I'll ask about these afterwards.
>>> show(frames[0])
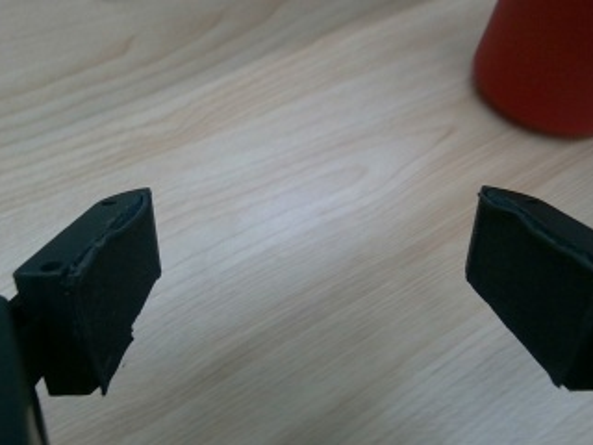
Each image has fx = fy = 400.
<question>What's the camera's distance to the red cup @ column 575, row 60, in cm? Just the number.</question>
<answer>15.5</answer>
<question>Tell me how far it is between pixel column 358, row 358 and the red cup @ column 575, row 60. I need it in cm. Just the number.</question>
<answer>14.0</answer>
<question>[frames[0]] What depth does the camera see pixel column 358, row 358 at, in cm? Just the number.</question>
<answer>12.8</answer>
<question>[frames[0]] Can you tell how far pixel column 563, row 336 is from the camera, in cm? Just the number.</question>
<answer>7.4</answer>
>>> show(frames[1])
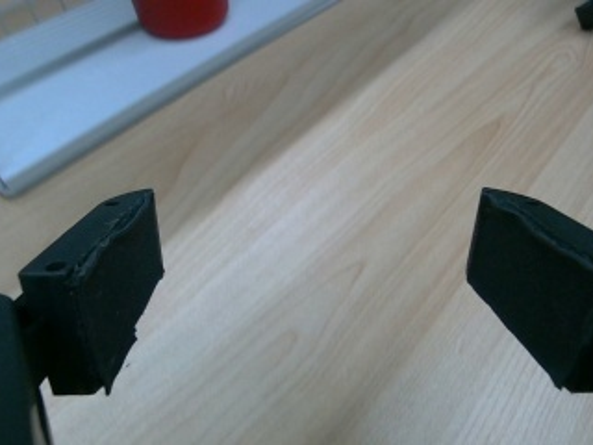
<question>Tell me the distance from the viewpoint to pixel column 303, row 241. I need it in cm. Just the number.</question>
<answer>21.3</answer>
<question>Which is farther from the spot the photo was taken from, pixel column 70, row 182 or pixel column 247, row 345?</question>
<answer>pixel column 70, row 182</answer>
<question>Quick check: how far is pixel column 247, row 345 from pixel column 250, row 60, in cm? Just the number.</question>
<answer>22.9</answer>
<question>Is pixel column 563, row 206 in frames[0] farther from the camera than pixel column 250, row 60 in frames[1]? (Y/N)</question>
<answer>N</answer>
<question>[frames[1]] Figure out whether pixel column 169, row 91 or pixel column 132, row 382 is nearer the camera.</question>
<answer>pixel column 132, row 382</answer>
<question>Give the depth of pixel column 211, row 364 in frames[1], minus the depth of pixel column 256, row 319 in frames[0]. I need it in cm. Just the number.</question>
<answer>4.3</answer>
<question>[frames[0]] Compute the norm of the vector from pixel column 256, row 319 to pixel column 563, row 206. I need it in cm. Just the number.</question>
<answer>13.2</answer>
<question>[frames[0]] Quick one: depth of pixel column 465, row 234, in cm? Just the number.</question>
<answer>15.5</answer>
